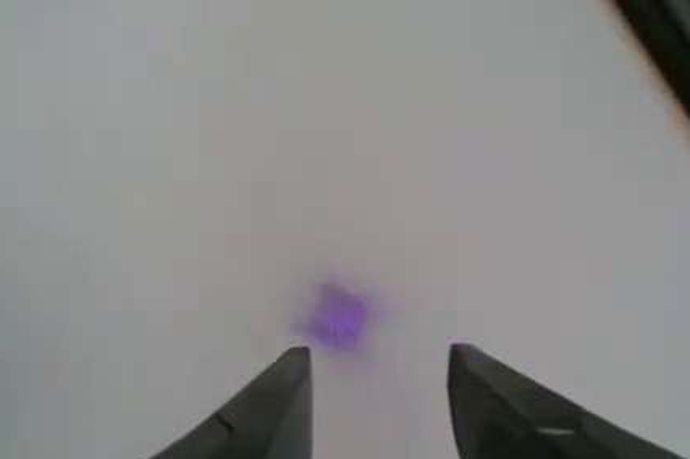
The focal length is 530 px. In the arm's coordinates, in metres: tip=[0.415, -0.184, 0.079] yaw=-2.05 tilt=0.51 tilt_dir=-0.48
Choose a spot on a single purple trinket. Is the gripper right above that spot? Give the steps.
Single purple trinket: pixel (336, 315)
Going straight down, the gripper lands at: (357, 373)
Offset right in the image ≈ -0.007 m
Offset up in the image ≈ 0.020 m
Image right, in the arm's axes = (cos(yaw), sin(yaw)) = (cos(-2.05), sin(-2.05)) = (-0.461, -0.887)
Image up, in the arm's axes = (-sin(yaw), cos(yaw)) = (0.887, -0.461)
Move = offset right × image right + offset up × image up = -0.007 × (-0.461, -0.887) + 0.020 × (0.887, -0.461) = (0.021, -0.003) m
New position = tip + move = (0.415, -0.184) + (0.021, -0.003) = (0.436, -0.187) m
Distance to move = √(0.021² + (-0.003)²) = 0.021 m
Lined up (within 0.02 m)? 0.021 ≥ 0.02, so no
